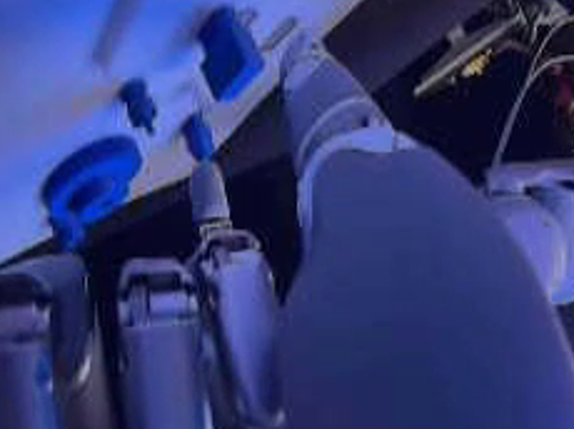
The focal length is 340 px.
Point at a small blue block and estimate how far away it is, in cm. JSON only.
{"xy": [230, 48], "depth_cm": 12.0}
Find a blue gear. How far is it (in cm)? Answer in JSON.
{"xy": [88, 178], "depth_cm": 15.8}
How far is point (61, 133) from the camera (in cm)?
12.8
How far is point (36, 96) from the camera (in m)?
0.10
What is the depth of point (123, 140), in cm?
17.2
